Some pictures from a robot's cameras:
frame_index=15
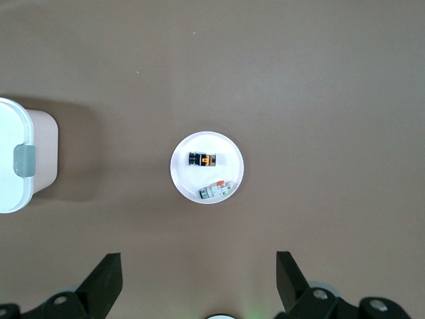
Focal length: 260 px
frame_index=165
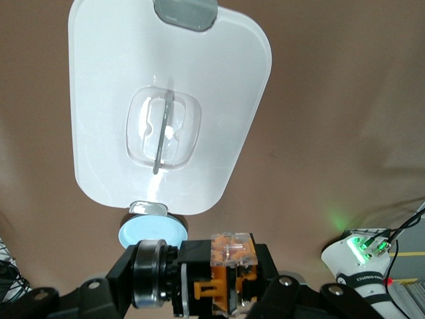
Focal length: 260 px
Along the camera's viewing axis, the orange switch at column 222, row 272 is 12.3 cm out.
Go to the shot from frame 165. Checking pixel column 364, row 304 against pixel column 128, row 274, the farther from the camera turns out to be pixel column 128, row 274.
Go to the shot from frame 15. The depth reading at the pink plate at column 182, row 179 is 67.9 cm.
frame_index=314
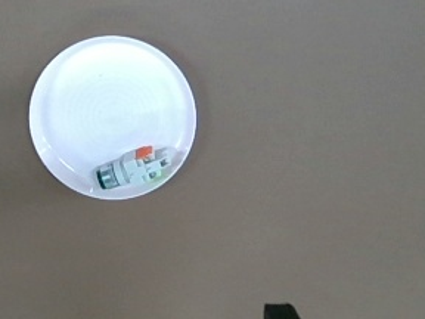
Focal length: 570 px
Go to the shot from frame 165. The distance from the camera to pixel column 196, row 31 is 28.3 cm.
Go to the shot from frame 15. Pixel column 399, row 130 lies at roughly 65.4 cm from the camera.
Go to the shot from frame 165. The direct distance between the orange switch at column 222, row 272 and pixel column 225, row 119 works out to 25.7 cm.
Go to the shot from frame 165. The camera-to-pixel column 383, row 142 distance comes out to 60.0 cm.
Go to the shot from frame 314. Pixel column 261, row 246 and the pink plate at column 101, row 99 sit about 25.6 cm from each other.
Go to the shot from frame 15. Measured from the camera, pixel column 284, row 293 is 12.9 cm away.
